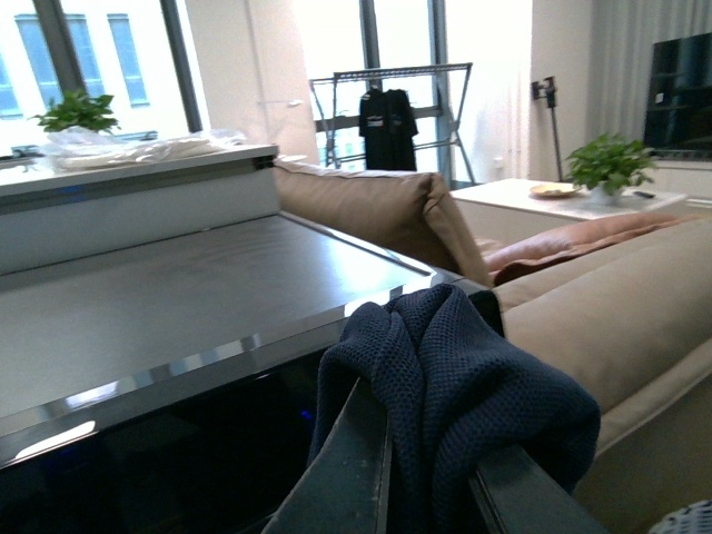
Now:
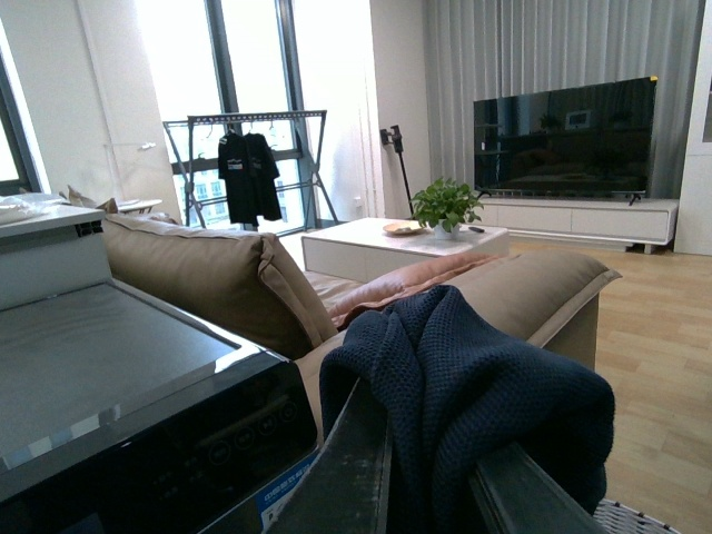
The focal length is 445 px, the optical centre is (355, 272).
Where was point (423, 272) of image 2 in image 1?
[593, 230]
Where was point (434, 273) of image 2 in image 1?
[607, 232]
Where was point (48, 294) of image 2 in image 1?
[228, 221]
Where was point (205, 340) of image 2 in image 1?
[384, 269]
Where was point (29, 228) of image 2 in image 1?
[215, 159]
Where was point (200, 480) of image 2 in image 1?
hidden
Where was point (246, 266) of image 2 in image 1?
[411, 205]
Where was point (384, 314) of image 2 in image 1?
on the gripper
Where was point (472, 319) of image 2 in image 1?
on the gripper
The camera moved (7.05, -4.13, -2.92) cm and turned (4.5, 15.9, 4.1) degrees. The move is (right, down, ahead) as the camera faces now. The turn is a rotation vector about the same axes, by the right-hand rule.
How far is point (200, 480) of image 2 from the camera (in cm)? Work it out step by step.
Same point in image 1: hidden, so can't triangulate
Depth by eye ≈ 34.4 cm
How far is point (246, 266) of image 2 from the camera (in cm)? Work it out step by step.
Same point in image 1: (411, 205)
Lens distortion: small
Without the rotation = (411, 205) rotated by (-4.5, -15.9, -4.1) degrees = (283, 241)
Parallax in x = 283 - 246 = 37 px
Pixels from centre = 283 - 355 = -72 px
Depth = (focal length * move right - pixels from centre * move ahead) / parallax = (445 * 7.05 - (-72) * (-2.92)) / 37 = (3137.25 - 210.24) / 37 = 2927.01 / 37 = 79.1 cm
